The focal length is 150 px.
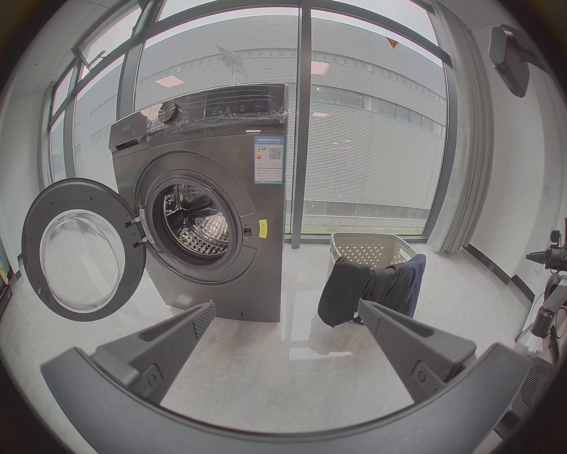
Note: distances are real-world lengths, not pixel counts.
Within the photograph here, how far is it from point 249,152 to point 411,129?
1464 millimetres

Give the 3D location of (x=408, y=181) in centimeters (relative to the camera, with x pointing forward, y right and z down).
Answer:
(111.9, 113.6, -40.6)

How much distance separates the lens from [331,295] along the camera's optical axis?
51.1 centimetres

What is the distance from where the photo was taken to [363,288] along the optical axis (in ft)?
1.51

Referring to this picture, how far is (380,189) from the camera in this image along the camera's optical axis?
3.777 ft

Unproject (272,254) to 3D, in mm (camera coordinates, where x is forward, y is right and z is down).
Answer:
(447, -32, 83)

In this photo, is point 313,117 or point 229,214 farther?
point 313,117

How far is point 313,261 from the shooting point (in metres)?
1.05

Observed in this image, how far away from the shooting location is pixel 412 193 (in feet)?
3.83

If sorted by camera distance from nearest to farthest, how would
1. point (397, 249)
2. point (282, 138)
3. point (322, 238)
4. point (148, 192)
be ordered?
1. point (282, 138)
2. point (148, 192)
3. point (397, 249)
4. point (322, 238)

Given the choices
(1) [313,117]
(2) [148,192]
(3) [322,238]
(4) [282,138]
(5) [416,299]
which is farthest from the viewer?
(3) [322,238]

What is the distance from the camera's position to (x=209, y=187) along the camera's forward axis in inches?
14.60

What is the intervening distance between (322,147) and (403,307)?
1.07 m

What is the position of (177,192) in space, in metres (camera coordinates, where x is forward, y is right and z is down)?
(0.676, -0.536, -0.174)

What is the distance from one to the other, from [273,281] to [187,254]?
344mm

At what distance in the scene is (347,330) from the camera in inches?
22.91

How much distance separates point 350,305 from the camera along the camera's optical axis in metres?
0.49

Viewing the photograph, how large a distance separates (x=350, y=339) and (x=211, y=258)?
0.67 metres

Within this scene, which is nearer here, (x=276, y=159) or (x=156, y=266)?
(x=276, y=159)

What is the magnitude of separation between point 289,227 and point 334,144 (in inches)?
28.32

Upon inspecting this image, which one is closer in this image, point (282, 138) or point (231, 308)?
point (282, 138)

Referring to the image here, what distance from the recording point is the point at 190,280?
20.24 inches

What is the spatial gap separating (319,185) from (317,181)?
3.8 centimetres
